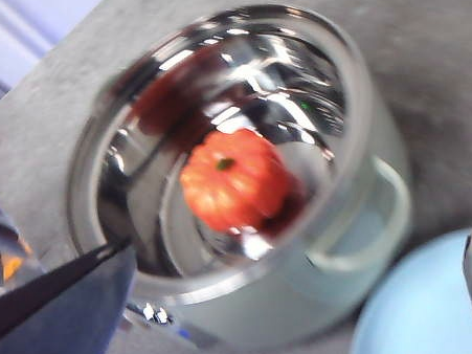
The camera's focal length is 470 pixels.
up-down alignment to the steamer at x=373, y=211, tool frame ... down: 61 mm
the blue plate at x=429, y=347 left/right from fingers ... right: 89 mm
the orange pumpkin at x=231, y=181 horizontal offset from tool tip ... left: 49 mm
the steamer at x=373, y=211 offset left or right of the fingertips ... right: 44 mm
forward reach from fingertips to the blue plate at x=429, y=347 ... 142 mm
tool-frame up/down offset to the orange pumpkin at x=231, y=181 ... down: 66 mm
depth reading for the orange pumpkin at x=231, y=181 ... 338 mm
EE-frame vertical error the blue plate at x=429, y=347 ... down: 169 mm
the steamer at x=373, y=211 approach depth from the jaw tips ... 138 mm
